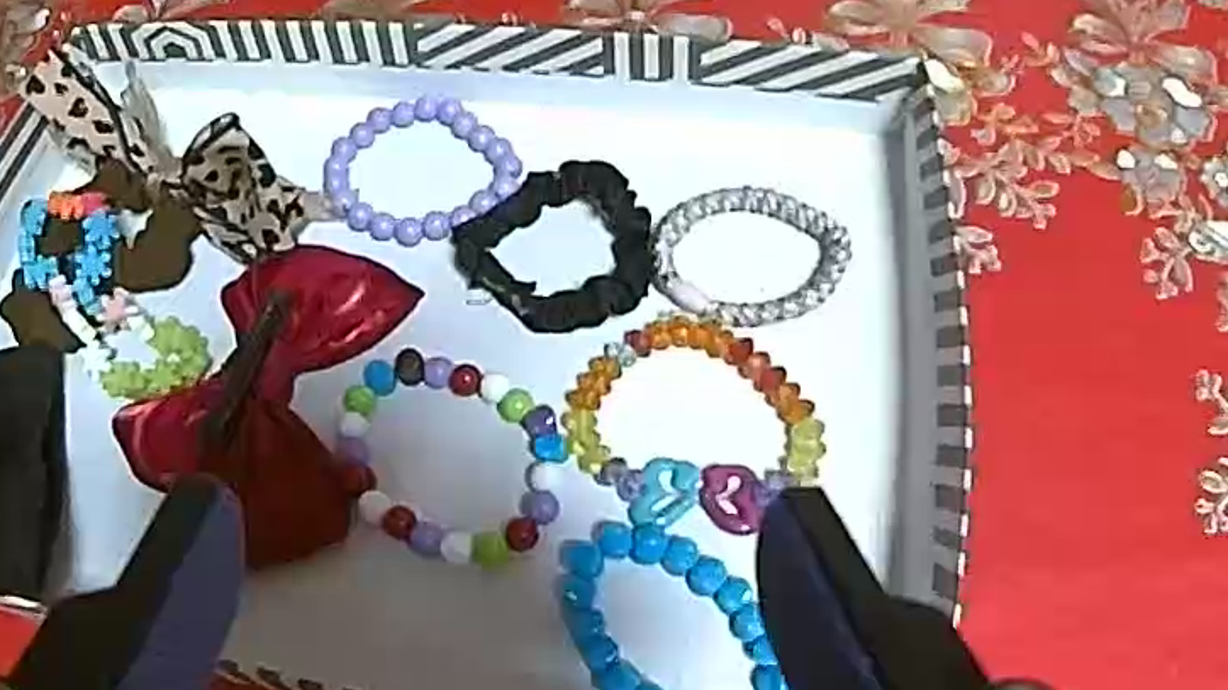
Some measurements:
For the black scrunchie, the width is 6cm.
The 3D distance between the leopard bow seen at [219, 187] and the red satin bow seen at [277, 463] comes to 10cm.
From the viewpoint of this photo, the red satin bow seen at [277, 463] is 29cm away.
